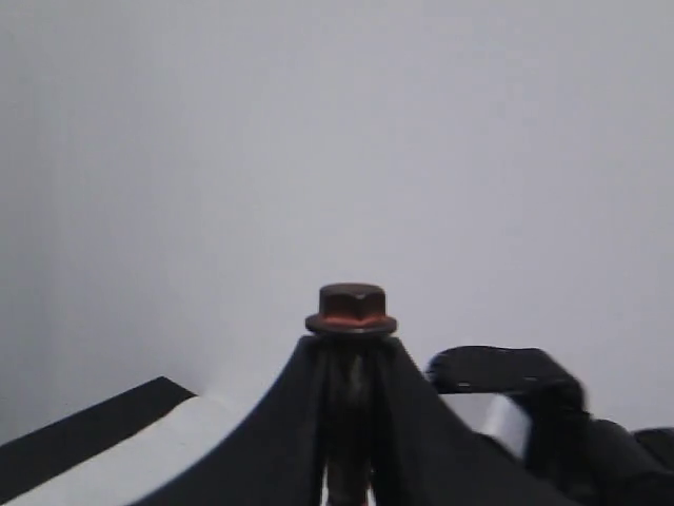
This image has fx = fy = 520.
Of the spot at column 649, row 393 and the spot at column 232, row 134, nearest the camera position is the spot at column 649, row 393.
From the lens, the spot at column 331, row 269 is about 70 cm away.
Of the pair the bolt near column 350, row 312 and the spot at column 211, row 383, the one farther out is the spot at column 211, row 383.
